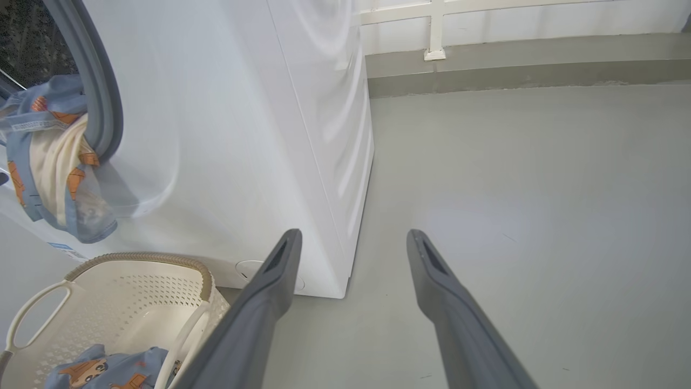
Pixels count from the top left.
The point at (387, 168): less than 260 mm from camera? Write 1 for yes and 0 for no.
0
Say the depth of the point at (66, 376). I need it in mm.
About 307 mm
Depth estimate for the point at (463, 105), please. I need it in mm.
About 814 mm
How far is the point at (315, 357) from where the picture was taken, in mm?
About 386 mm
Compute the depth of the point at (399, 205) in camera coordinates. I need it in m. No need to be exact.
About 0.57 m
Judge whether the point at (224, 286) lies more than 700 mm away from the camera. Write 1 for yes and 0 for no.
0
